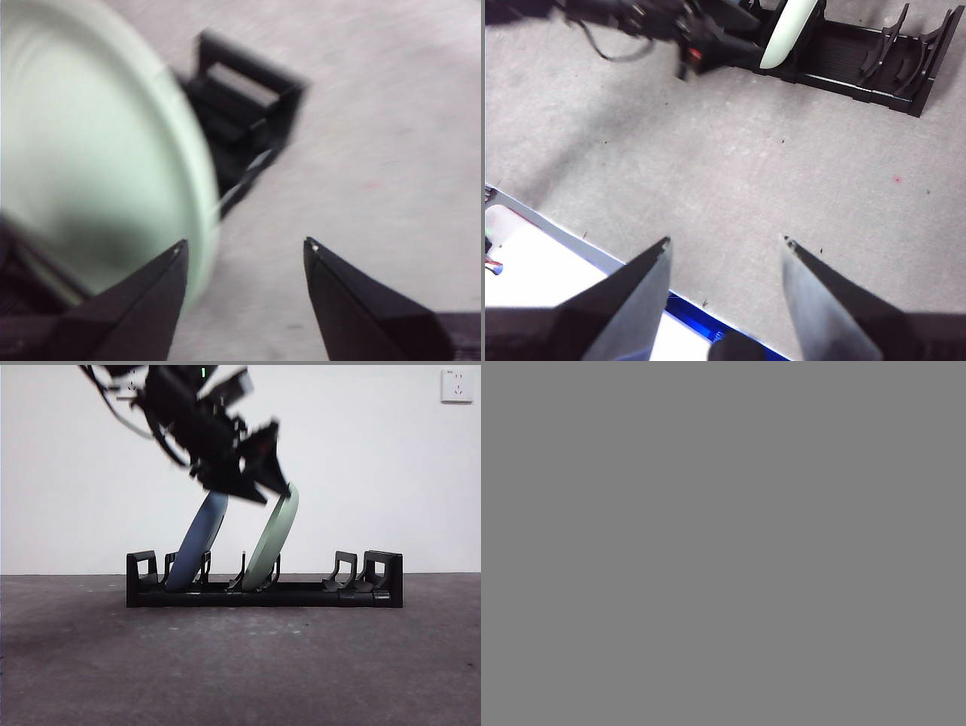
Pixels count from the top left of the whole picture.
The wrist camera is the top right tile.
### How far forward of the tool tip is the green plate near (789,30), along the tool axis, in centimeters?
32.7

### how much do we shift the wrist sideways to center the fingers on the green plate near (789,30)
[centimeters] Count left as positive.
-6.7

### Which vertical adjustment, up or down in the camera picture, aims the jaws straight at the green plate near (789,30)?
up

